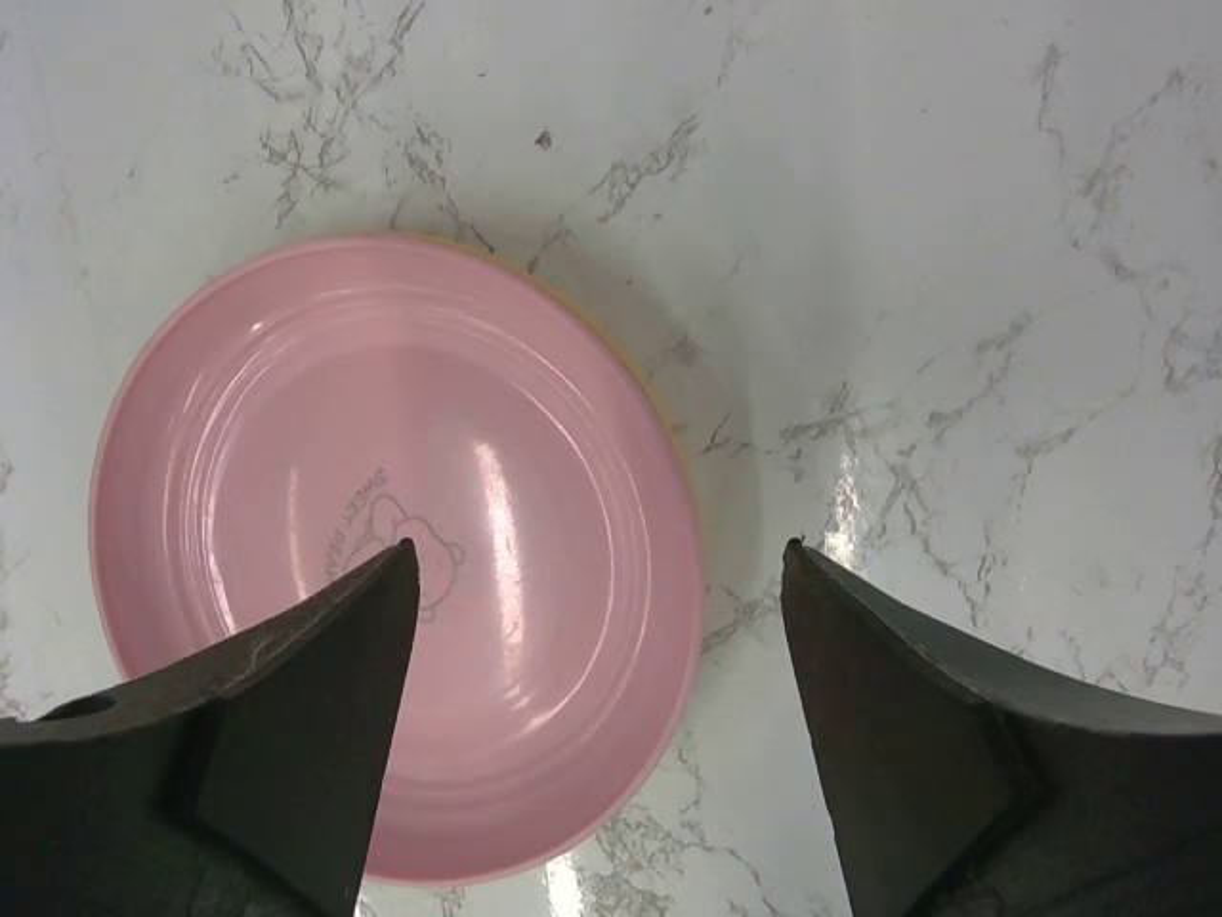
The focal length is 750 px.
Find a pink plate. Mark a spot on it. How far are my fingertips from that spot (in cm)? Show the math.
Where the fingertips would meet: at (597, 564), depth: about 14.9 cm
Pink plate: at (354, 396), depth: about 24.4 cm
Forward = object depth - fingertip depth = 24.4 - 14.9 = 9.5 cm
Right of the fingertips: about -8.1 cm
Down from the fingertips: about -4.2 cm
Distance = sqrt(forward^2 + right^2 + down^2) = sqrt(9.5^2 + (-8.1)^2 + (-4.2)^2) = 13.2 cm
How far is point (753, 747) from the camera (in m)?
0.25
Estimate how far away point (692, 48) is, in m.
0.21
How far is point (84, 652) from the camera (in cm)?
29.2
